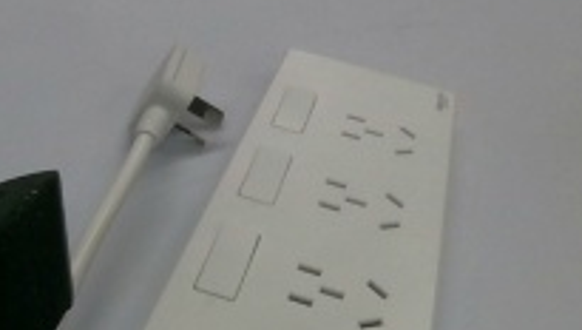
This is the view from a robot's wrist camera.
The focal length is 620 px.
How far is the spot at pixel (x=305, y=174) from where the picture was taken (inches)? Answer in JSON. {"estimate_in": 9.5}
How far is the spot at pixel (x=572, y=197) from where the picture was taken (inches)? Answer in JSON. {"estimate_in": 11.6}
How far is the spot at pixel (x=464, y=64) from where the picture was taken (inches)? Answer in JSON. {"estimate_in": 14.5}
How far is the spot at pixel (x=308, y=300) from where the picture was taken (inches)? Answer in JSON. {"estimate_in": 7.8}
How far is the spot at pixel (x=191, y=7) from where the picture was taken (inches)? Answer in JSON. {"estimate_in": 14.4}
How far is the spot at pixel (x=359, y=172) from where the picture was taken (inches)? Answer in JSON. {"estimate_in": 9.7}
